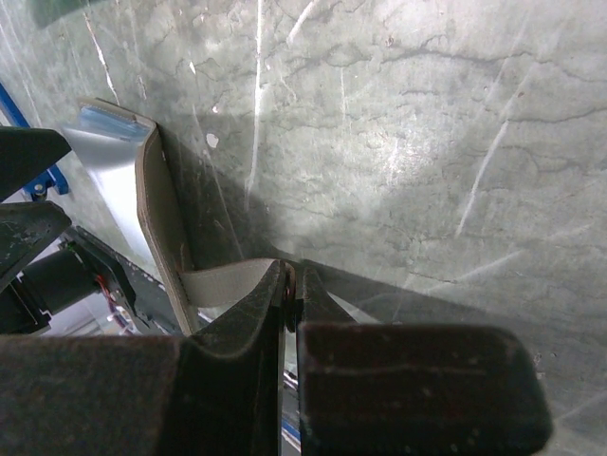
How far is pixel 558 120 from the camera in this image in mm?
71

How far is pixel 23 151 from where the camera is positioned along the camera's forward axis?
199 mm

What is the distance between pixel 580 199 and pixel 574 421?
6.5 cm

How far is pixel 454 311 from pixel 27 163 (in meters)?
0.227

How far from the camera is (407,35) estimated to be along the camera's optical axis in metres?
0.083

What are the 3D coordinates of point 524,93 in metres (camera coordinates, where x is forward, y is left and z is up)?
(0.073, -0.042, 0.026)

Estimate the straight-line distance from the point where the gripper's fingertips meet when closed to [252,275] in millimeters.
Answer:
33

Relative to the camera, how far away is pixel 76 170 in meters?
0.327

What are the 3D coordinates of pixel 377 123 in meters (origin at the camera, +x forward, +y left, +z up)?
(0.099, -0.018, 0.027)

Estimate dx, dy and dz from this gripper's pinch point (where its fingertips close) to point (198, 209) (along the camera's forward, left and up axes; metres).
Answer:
(0.045, 0.055, 0.025)

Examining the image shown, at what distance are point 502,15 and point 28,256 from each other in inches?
7.10

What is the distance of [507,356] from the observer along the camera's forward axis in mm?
33

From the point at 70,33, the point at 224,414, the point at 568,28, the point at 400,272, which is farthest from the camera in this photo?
the point at 70,33

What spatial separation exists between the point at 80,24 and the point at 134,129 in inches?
2.51

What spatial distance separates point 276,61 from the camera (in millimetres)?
113

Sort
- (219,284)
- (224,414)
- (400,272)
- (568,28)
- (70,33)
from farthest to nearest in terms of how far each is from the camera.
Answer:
(70,33) → (219,284) → (400,272) → (568,28) → (224,414)

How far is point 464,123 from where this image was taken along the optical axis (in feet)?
0.275

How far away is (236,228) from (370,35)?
4.37 inches

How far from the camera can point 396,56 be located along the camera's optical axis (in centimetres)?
8.7

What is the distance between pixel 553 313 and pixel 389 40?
0.076 m

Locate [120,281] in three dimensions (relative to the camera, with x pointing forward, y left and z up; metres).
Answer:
(0.374, 0.191, -0.057)

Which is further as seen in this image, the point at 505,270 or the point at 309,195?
the point at 309,195

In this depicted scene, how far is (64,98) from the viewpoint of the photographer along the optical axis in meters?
0.260

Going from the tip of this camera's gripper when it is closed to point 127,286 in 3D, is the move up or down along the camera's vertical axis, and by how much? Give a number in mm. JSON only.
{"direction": "down", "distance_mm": 46}

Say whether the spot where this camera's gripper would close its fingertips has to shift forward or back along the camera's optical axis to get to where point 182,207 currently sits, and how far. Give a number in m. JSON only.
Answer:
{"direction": "forward", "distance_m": 0.059}

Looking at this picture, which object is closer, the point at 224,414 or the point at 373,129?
the point at 224,414
